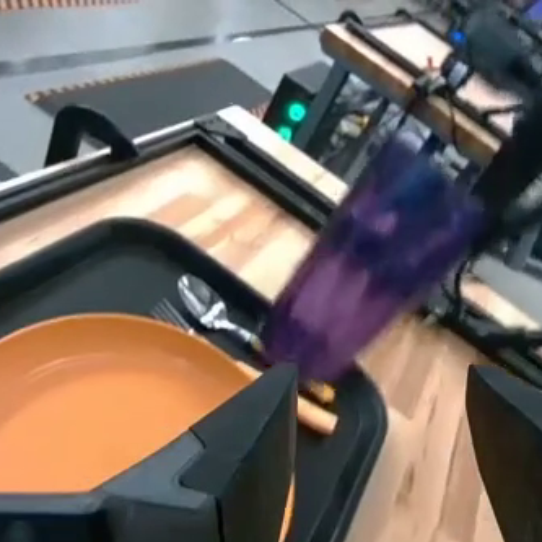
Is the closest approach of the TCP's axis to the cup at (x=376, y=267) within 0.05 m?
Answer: yes
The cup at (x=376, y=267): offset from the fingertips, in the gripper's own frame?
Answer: 0.011 m right, then 0.034 m down, then 0.202 m forward
